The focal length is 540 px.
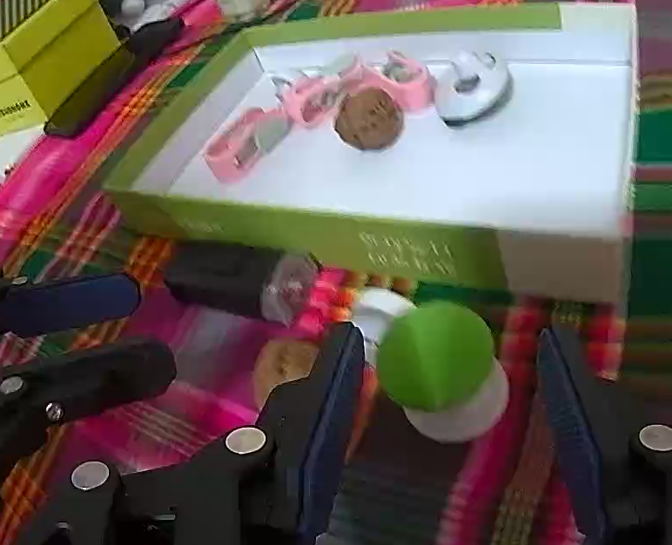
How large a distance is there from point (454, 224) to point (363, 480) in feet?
0.279

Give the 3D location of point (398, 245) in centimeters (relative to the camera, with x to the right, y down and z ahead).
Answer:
(2.1, -0.9, 18.1)

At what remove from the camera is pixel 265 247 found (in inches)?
8.78

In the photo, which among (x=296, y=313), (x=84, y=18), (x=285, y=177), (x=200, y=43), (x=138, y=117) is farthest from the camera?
(x=84, y=18)

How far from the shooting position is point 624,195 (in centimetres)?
16.3

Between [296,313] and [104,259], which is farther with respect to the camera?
[104,259]

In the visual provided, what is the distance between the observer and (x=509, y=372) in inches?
6.38

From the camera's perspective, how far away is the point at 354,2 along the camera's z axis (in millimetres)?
377

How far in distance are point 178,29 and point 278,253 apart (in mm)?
364

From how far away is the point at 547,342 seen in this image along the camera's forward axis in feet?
0.352

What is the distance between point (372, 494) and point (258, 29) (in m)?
0.281

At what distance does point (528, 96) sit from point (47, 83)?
18.60 inches

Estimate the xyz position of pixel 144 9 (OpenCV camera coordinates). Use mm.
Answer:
(-270, -333, 621)

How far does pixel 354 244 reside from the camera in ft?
0.633

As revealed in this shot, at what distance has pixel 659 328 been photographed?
0.148 m

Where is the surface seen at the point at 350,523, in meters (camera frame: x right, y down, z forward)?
(0.001, 0.077, 0.152)

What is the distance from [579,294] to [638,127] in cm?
9.6

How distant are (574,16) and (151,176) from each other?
238 mm

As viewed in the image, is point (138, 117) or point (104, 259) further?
point (138, 117)

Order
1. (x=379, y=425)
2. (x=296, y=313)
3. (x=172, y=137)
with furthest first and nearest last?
1. (x=172, y=137)
2. (x=296, y=313)
3. (x=379, y=425)

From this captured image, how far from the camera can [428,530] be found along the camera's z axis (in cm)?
14.1

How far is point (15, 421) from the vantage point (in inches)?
4.58

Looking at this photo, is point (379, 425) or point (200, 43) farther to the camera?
point (200, 43)
